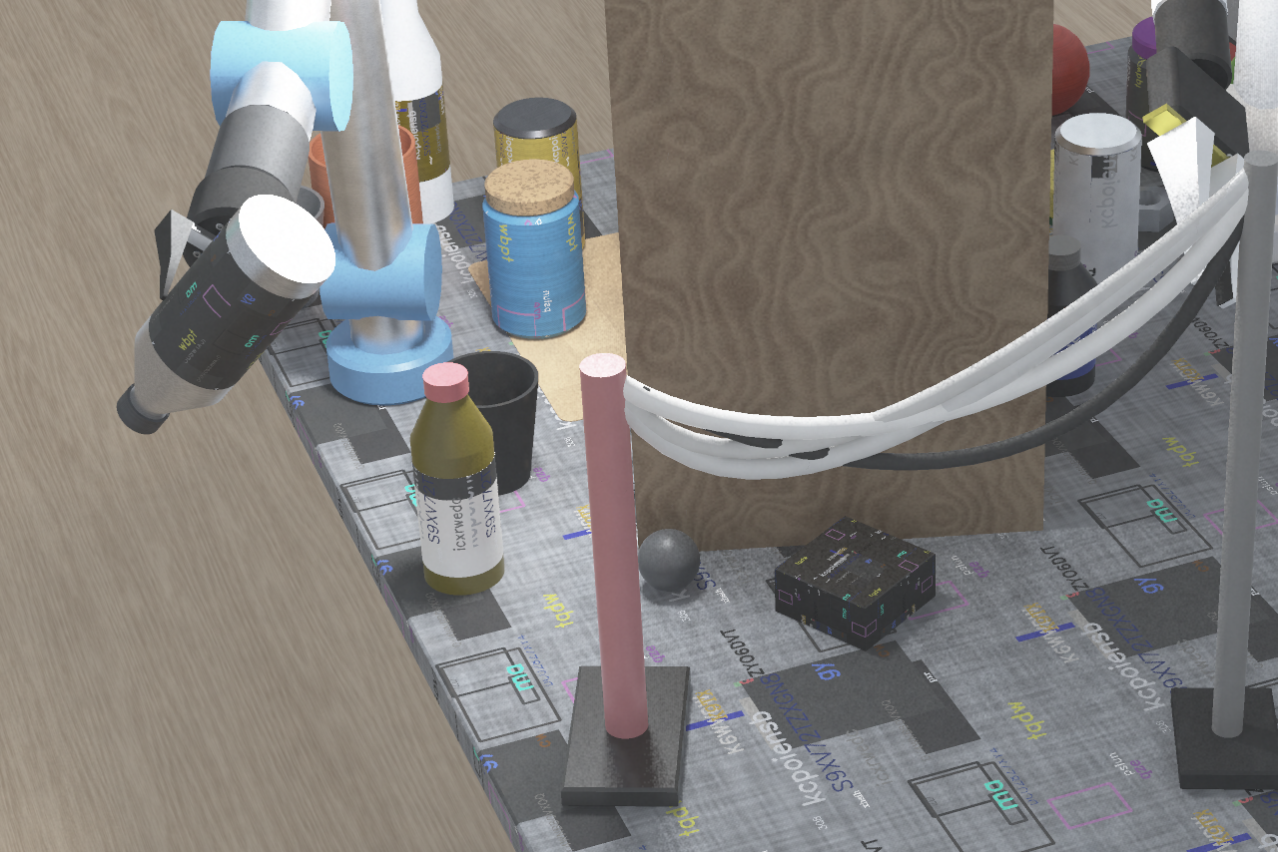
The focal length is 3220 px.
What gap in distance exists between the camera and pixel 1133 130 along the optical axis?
97.12 inches

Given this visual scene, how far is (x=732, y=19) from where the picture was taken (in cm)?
201.7

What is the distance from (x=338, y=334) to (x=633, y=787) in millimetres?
576

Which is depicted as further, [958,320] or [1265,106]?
[1265,106]

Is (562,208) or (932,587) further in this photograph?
(562,208)

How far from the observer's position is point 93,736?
3.130 metres

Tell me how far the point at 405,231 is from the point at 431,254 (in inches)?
1.46

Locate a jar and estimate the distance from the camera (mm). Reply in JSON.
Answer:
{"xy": [534, 248], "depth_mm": 2436}

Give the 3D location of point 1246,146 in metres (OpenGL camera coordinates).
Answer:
(0.407, 0.188, -2.157)

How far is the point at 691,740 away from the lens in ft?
6.753

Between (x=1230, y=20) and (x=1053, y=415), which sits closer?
(x=1053, y=415)

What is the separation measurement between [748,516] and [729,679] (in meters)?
0.153

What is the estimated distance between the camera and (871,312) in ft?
7.008

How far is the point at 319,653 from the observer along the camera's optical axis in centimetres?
322.5

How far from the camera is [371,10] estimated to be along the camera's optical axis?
2234 mm

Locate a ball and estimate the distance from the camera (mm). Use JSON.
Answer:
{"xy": [668, 560], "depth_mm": 2170}

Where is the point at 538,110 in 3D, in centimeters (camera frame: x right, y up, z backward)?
(-7.9, 25.0, -254.4)

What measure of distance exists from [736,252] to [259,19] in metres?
0.346

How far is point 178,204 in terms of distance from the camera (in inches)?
159.05
